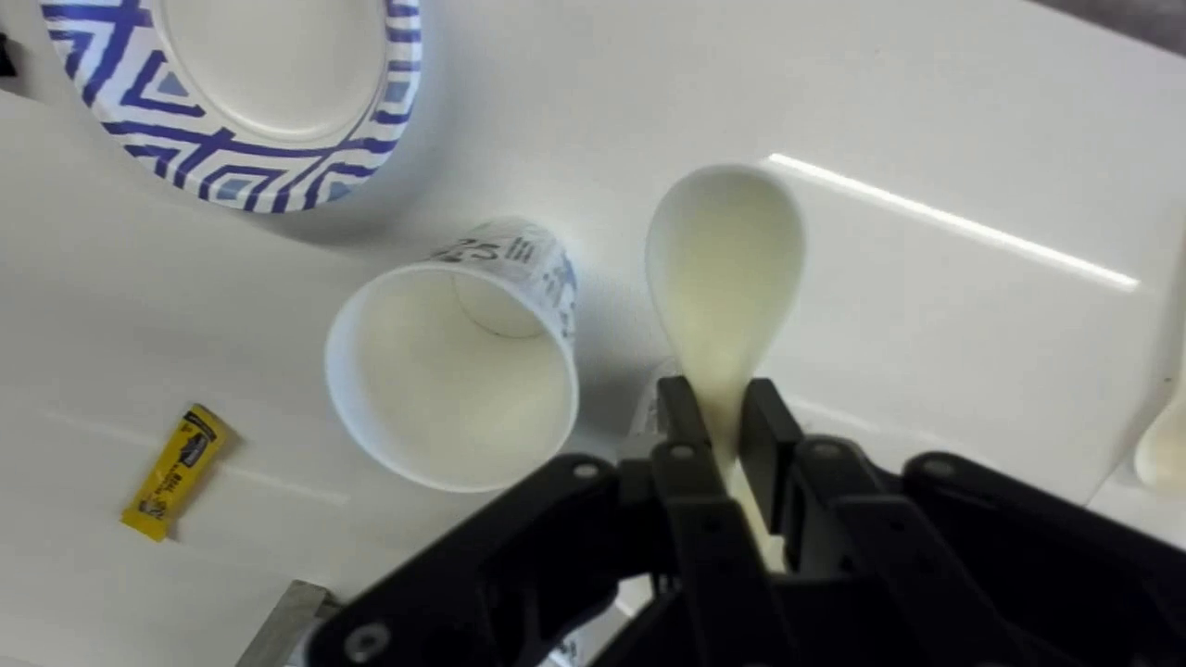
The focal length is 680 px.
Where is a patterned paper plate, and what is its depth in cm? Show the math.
Pixel: (220, 81)
Opposite edges: (87, 106), (411, 106)
Apparent size = 411 - 87 = 324 px
Real size ≈ 13.4 cm
Distance from the camera = focal length * real size / apparent size = 680 * 13.4 / 324 = 28.1 cm
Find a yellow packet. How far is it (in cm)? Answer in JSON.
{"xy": [199, 436], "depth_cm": 38.6}
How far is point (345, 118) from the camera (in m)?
0.30
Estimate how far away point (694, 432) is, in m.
0.14
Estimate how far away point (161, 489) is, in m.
0.40
